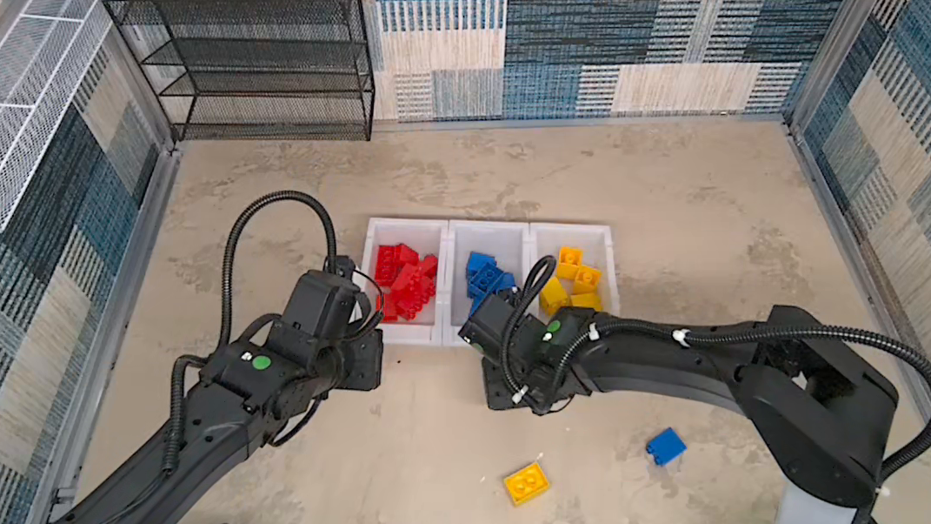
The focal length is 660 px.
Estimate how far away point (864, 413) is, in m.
0.49
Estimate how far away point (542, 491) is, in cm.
82.1
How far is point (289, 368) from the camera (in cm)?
57.6
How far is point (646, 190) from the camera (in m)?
1.13
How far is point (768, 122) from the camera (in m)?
1.26
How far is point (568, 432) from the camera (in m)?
0.88
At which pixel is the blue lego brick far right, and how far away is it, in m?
(666, 446), 0.852 m
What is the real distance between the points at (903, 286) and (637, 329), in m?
0.65
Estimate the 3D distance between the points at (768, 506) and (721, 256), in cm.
36.5
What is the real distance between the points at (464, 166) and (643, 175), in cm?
31.7
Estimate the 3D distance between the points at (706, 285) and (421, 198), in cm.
47.8
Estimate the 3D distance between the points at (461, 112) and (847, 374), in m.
0.86
